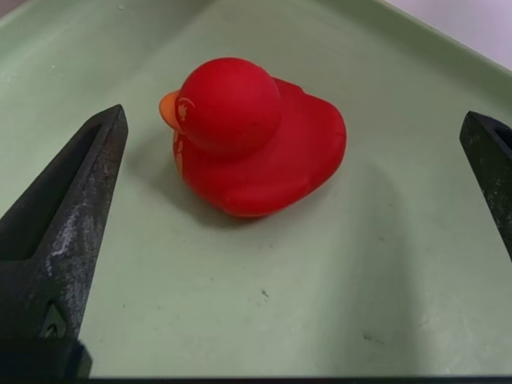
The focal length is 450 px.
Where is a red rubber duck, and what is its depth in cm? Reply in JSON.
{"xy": [261, 133], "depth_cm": 11.5}
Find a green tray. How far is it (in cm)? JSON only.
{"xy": [360, 286], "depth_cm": 13.2}
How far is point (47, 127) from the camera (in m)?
0.146
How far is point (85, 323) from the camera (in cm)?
11.9
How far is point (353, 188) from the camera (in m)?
0.148
